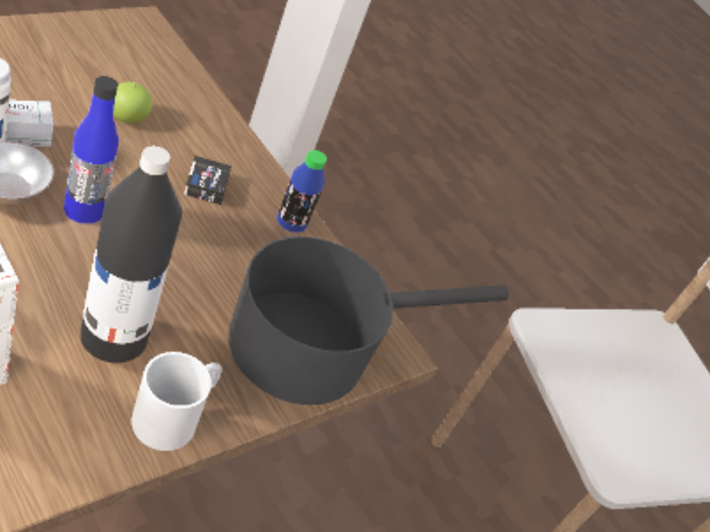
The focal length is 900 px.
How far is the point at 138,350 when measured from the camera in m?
1.138

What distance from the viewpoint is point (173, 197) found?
991 mm

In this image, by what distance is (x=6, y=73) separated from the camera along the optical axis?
3.994 ft

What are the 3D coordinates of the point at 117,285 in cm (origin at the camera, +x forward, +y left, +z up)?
(103.1, 27.6, -2.3)

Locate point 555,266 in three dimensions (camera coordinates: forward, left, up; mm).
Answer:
(2797, -610, 2)

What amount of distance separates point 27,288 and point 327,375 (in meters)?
0.412

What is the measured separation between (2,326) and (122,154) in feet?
1.614

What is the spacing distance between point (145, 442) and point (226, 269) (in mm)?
322

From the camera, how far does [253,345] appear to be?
1.145m

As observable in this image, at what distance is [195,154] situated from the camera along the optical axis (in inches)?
57.50

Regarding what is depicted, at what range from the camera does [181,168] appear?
1425 mm

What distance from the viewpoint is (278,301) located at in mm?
1290

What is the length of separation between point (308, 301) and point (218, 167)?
27.9 cm

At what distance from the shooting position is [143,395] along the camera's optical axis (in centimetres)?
102.4

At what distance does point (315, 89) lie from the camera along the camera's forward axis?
2317mm

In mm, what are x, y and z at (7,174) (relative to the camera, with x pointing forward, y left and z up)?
(1286, 512, 134)
